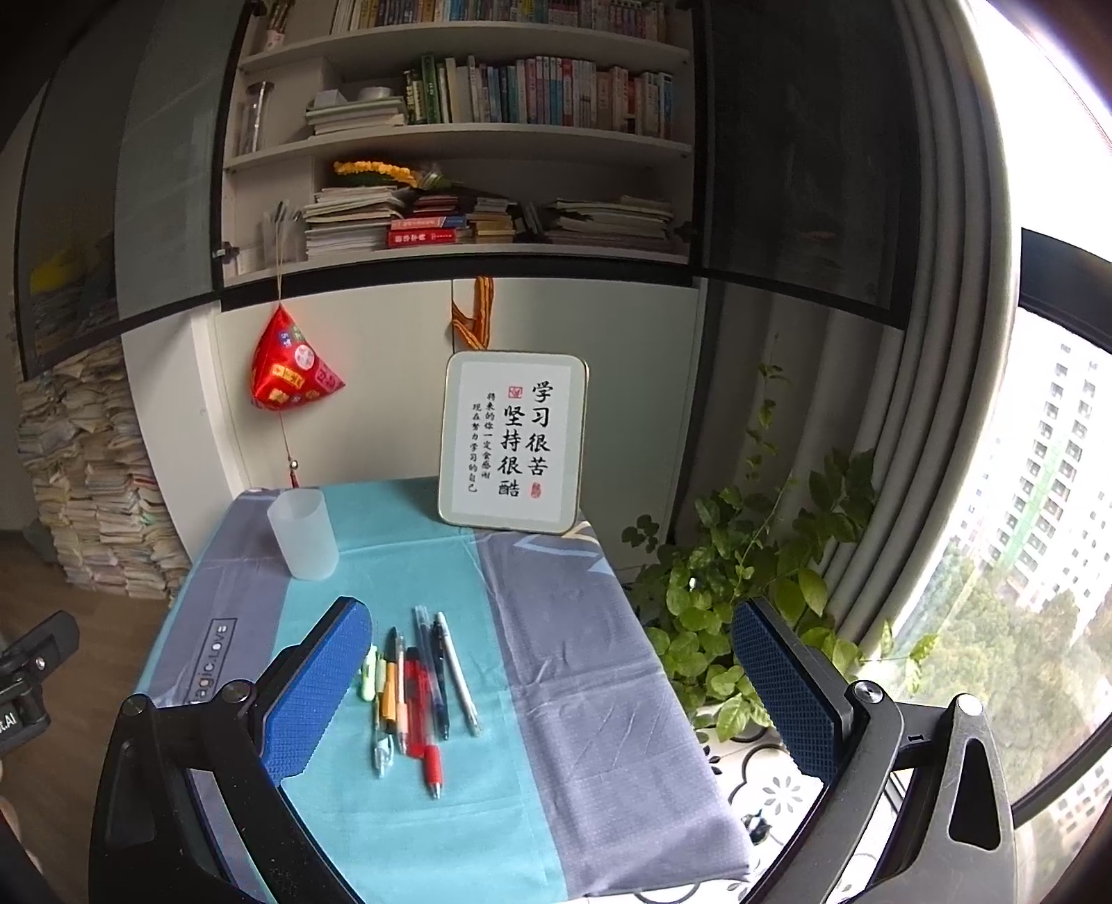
Q1. In an unaltered print of this photo, which half, left or right, should you tell a friend to check for the plant?
A1. right

Q2. Once the image is turned upside down by a half-turn rotation, is the framed sign on the left or right of the plant?
A2. right

Q3. Were the photo reflected across its vertical midline, where would the red ornament end up, left or right?
A3. right

Q4. Does the red ornament lie within pixel columns 0 to width / 2?
A4. yes

